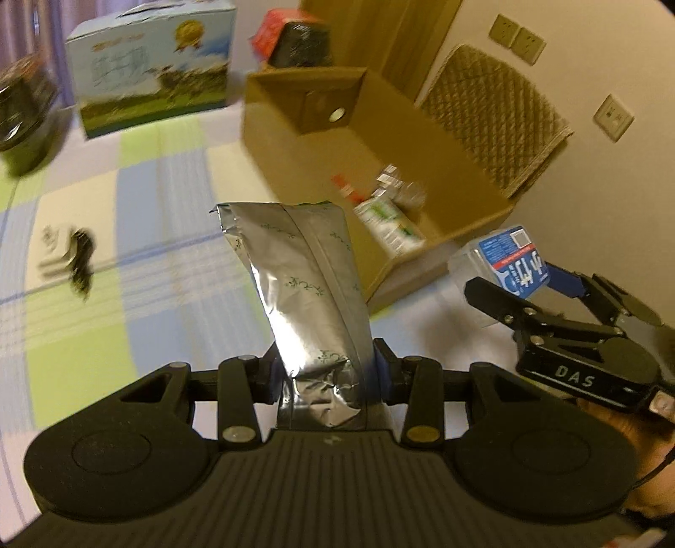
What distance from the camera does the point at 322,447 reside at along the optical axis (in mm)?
57

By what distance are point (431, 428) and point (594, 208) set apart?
850 millimetres

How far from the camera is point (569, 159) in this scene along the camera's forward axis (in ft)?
1.966

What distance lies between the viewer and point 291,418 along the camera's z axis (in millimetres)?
107

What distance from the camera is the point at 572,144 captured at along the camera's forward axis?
57.6cm

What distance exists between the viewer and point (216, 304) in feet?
1.064

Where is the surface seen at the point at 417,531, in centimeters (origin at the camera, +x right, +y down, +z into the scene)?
(1.3, 4.1, 3.5)

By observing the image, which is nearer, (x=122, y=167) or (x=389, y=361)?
(x=389, y=361)

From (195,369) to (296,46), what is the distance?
0.502 metres

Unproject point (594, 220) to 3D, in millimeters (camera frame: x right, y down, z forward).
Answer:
(674, -123, 593)

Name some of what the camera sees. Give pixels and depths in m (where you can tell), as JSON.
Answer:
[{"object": "black cable", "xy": [82, 251]}, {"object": "open brown cardboard box", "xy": [380, 139], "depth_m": 0.500}, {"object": "checked tablecloth", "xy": [127, 337], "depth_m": 0.276}, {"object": "silver foil pouch", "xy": [302, 280], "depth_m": 0.119}]

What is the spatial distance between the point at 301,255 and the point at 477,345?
1.102 feet

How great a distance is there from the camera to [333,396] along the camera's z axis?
0.110 metres

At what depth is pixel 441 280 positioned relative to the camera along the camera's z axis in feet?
1.359

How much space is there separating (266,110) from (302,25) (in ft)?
0.747

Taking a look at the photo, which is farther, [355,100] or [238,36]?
[238,36]

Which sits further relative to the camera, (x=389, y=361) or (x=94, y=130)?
(x=94, y=130)

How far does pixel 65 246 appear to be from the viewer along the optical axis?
27.5cm
